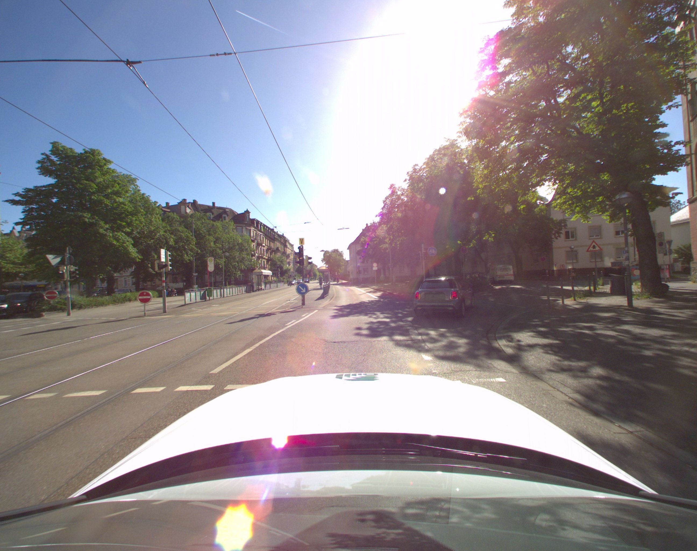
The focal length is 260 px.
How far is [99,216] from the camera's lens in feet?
69.5

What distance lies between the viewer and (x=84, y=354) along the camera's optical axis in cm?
589

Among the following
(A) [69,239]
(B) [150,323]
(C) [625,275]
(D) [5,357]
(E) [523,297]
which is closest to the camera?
(D) [5,357]

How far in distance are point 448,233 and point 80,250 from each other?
29.8 m

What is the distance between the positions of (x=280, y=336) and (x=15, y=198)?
26.5 meters

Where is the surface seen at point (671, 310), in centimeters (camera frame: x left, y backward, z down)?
(-905, -742, 102)

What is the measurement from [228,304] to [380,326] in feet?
42.0

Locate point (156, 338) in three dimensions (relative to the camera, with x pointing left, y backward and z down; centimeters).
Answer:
(554, -733, 178)

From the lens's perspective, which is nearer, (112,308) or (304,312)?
(304,312)

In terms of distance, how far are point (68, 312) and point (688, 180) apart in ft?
137

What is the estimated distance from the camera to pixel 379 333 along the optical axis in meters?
6.97

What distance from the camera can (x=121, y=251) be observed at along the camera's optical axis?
22183mm

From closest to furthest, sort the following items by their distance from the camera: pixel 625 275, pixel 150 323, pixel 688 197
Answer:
pixel 625 275
pixel 150 323
pixel 688 197

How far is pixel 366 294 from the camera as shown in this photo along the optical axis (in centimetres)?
2239

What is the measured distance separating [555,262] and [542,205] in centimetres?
891

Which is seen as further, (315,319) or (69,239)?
(69,239)

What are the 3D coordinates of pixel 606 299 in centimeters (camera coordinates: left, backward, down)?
(-1068, -1100, 105)

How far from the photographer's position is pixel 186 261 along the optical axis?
36.8m

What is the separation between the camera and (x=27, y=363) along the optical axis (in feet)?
17.4

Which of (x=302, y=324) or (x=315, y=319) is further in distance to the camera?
(x=315, y=319)

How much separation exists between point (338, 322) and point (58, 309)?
2121 cm

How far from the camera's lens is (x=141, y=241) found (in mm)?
28360

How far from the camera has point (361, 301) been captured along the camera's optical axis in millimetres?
16174
